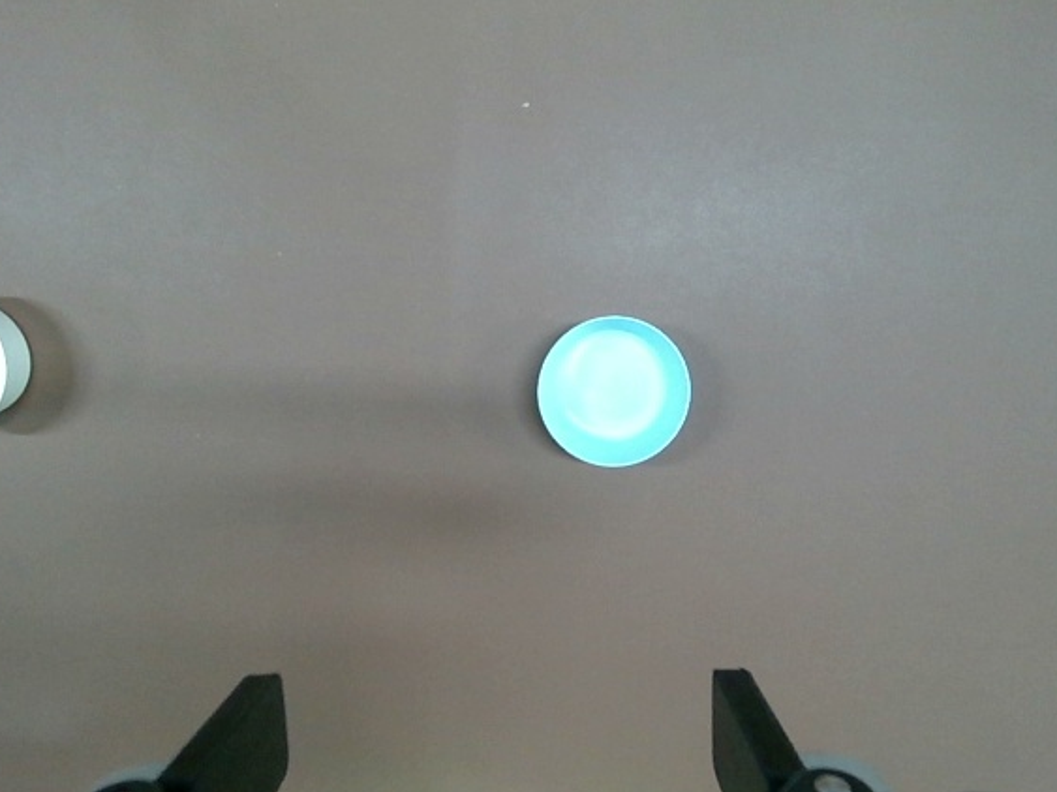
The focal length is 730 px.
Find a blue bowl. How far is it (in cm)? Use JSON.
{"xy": [614, 389], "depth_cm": 60.4}
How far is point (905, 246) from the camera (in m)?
0.580
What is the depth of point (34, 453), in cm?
64.9
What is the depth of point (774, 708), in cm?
65.9
